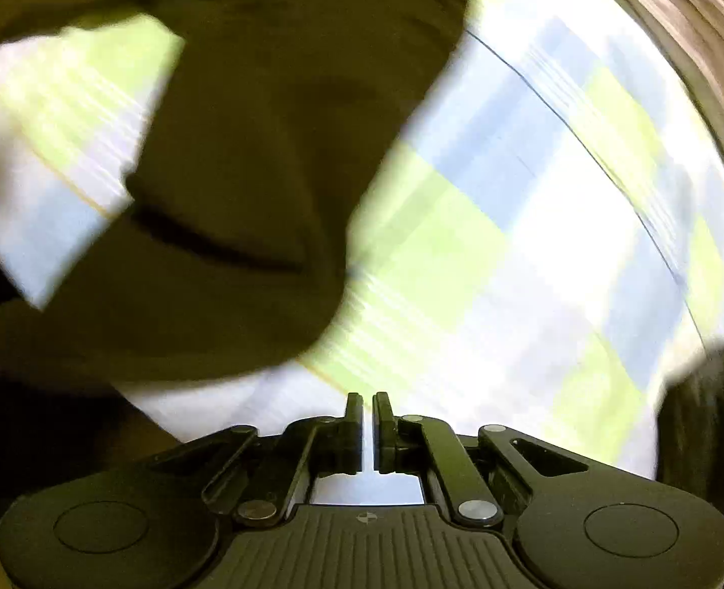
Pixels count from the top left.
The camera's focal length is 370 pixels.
### how about the checked sheet at (519, 215), is it farther than 70 cm from the camera
no

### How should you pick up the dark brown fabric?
Pinch a raised fold gently between the jaws and lift slowly so it doesn't drag the fabric underneath.

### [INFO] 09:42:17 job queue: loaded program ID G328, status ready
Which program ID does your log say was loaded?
G328

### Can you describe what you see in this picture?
A dark brown piece of fabric lies over a blue, green and white checked cloth, with a black gripper at the bottom and a brown surface in the top right corner.

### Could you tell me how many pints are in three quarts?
Three quarts is six pints.

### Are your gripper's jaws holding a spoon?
No, there is no spoon between the jaws.

